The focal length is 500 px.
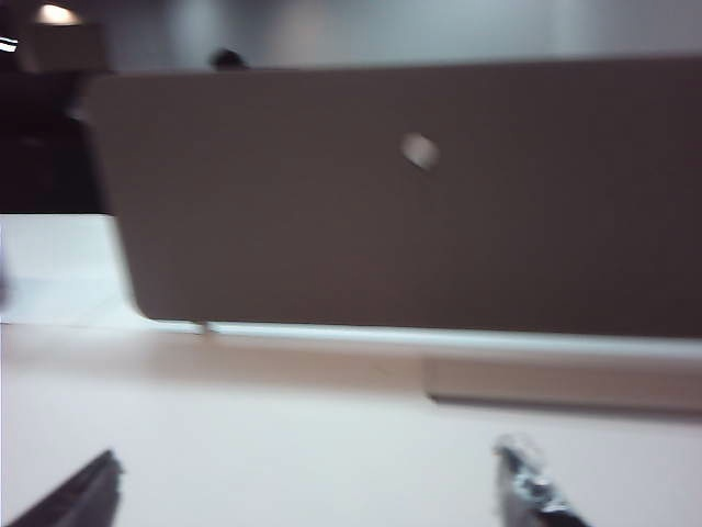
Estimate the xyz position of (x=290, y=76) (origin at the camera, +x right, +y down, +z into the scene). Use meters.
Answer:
(-0.078, -0.214, 0.578)

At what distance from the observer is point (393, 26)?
3.542m

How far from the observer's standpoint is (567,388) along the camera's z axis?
1.905 feet

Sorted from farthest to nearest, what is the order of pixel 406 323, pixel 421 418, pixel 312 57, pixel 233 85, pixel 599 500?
pixel 312 57 → pixel 406 323 → pixel 233 85 → pixel 421 418 → pixel 599 500

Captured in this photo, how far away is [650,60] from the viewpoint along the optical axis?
0.517 m

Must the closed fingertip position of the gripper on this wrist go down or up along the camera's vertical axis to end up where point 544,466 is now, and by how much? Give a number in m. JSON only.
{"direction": "down", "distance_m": 0.151}

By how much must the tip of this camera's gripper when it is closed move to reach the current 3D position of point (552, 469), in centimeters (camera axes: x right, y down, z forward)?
(18.6, 15.2, 36.1)

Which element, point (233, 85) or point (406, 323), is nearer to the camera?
point (233, 85)

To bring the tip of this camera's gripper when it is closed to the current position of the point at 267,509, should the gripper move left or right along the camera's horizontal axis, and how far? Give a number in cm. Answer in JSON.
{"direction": "left", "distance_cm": 6.6}

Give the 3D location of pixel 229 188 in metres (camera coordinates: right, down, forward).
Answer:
(-0.162, -0.093, 0.634)

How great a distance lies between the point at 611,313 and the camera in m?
0.608

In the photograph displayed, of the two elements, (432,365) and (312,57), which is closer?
(432,365)

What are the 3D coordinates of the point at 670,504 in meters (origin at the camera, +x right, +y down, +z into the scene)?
(0.261, 0.202, 0.414)

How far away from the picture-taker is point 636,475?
1.467ft

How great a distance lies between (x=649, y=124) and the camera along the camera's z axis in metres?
0.536

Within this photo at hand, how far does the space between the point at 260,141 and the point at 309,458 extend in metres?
0.366

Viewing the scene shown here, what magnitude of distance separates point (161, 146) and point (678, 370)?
0.694m

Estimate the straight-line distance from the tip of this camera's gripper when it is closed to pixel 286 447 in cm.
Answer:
42.6

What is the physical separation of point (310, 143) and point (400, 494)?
1.289 feet

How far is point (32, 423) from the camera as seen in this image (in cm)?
53.5

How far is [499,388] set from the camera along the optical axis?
584 mm

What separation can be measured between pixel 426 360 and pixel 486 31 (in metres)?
3.412

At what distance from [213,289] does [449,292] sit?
31.9 centimetres

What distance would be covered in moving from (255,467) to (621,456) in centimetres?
34.3

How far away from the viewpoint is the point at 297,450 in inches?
19.12

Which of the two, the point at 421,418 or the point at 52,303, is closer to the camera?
the point at 421,418

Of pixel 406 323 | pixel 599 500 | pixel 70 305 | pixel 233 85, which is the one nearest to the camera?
pixel 599 500
